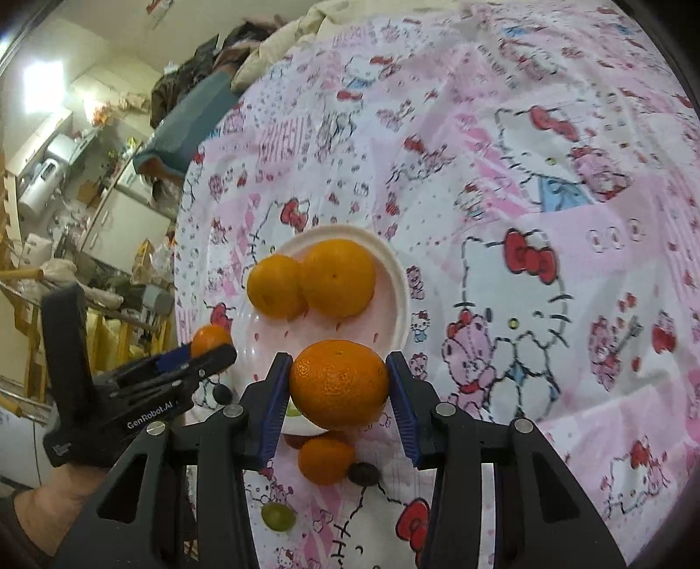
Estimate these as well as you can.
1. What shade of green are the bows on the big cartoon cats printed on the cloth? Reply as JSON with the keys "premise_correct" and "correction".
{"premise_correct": false, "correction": "The bows on the big cartoon cats are red, not green."}
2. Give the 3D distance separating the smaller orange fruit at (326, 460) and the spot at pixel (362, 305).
4.9 in
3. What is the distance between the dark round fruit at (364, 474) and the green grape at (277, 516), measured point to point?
3.9 in
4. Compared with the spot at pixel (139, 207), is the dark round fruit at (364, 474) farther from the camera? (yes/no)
no
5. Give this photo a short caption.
Robot gripper holding an orange fruit
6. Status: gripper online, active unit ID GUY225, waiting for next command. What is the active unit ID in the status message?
GUY225
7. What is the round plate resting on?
The plate is on a cloth printed with cartoon cats.
